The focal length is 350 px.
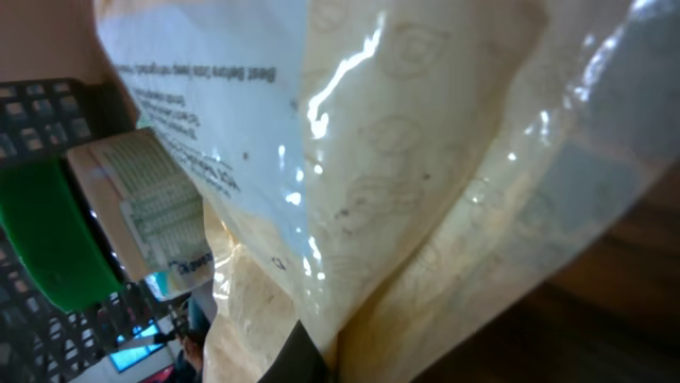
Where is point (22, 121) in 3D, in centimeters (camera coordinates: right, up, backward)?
(-32.8, 7.1, -35.6)

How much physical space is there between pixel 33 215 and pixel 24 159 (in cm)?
32.2

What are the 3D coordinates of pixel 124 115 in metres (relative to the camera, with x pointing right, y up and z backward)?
(-0.256, 0.090, -0.412)

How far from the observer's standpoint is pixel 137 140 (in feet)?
0.513

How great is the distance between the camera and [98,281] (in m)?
0.143

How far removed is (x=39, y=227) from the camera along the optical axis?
5.06 inches

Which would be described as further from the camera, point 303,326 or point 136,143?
point 136,143

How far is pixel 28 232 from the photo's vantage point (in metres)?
0.126

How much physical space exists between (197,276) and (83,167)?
0.088m

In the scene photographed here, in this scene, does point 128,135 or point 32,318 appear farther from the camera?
point 32,318

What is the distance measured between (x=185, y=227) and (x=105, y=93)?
0.370 m

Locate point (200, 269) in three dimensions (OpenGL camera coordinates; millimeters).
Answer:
(-79, -46, -199)

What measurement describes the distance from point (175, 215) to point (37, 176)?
5.3 cm

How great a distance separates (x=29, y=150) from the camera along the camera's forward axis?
1.191 feet

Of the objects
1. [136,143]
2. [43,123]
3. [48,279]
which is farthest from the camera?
[43,123]

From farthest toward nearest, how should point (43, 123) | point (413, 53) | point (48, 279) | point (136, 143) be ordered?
point (43, 123) → point (136, 143) → point (48, 279) → point (413, 53)

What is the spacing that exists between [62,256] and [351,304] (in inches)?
4.77

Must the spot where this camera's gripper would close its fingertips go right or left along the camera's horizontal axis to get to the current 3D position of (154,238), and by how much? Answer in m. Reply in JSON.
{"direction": "left", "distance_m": 0.080}

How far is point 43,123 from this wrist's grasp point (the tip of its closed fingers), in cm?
43.1

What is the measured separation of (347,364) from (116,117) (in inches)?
18.64

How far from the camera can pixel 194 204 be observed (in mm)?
159

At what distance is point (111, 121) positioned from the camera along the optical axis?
0.419m

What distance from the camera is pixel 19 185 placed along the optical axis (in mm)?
131

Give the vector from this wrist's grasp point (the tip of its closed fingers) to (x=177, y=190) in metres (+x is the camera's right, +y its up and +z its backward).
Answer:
(-0.071, 0.034, -0.059)

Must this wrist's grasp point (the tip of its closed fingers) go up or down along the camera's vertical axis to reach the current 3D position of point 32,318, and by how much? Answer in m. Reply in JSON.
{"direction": "down", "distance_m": 0.111}

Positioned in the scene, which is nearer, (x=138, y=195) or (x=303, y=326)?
(x=303, y=326)

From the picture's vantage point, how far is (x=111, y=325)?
445mm
